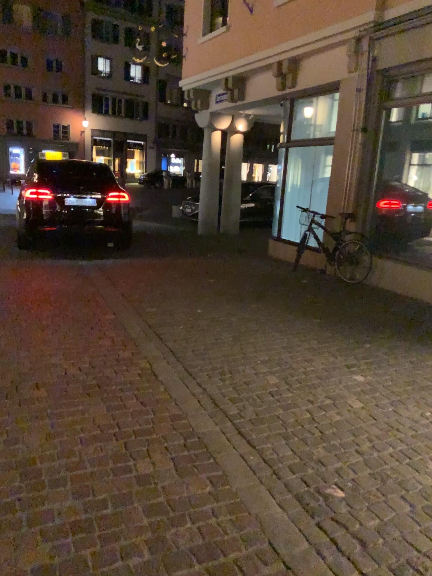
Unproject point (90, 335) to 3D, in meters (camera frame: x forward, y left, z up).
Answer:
(4.23, 1.11, -0.48)

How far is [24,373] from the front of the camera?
10.9ft

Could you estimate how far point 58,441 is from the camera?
253 centimetres

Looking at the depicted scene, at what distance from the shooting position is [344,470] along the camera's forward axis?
242 centimetres

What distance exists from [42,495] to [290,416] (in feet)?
4.92

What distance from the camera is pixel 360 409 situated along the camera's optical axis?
3053 millimetres

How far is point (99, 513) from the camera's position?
2.02 metres

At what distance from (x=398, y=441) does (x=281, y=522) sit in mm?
996

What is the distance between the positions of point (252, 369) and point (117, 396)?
3.56 feet

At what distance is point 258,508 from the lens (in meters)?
2.13

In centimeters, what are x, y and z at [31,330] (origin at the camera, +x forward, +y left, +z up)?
(422, 163, -44)

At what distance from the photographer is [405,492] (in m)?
2.25

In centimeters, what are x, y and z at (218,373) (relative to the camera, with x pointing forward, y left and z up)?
(357, -2, -69)

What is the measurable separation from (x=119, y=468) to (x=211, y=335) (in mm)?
2177

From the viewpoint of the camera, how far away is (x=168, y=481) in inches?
89.3

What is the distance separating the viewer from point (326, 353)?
13.1ft

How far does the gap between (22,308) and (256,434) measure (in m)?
3.13

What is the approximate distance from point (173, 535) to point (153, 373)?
164 cm
